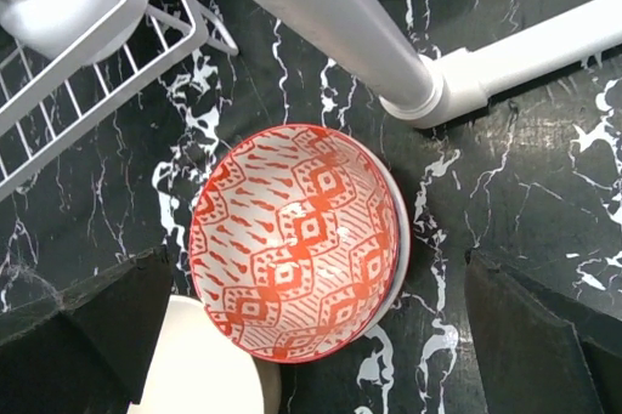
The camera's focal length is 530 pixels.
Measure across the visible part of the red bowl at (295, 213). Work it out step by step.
Actual size ~ 11.7 cm
Opposite edges: (293, 125), (293, 362)
Apparent size = 362 - 125 = 237 px
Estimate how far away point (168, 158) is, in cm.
37.5
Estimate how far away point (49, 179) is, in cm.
41.5
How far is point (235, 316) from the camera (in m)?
0.277
